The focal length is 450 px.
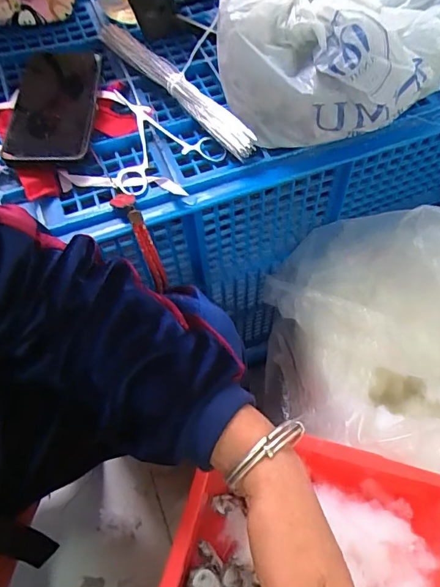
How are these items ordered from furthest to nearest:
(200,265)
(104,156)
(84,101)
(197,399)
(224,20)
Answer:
(84,101) > (200,265) > (104,156) > (224,20) > (197,399)

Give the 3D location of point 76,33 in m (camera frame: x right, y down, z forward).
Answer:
(-0.171, -0.313, 0.571)

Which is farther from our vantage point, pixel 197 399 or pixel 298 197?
pixel 298 197

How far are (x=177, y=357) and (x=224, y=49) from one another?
1.020ft

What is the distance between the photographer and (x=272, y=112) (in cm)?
44.1

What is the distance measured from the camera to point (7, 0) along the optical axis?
519mm

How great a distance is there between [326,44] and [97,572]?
80.9cm

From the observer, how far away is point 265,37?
0.415 meters

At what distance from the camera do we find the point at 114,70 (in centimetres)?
52.2

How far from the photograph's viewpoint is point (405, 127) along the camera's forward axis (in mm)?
469

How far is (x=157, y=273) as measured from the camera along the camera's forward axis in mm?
437

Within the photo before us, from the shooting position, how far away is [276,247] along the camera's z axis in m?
0.568

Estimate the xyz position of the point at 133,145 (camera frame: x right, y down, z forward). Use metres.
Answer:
(-0.088, -0.151, 0.476)

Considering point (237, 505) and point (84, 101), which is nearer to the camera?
point (237, 505)

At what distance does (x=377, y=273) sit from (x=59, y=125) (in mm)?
462

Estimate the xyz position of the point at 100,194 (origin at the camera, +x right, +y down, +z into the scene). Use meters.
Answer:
(-0.114, -0.094, 0.444)

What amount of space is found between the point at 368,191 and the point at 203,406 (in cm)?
36.8

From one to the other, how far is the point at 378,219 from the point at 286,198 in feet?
0.340

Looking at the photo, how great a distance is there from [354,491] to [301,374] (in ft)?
0.471

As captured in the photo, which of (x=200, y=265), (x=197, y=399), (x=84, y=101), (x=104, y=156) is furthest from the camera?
(x=84, y=101)

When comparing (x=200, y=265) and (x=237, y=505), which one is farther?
(x=200, y=265)

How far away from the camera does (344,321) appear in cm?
52.4

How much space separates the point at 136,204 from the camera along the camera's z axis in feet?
1.397
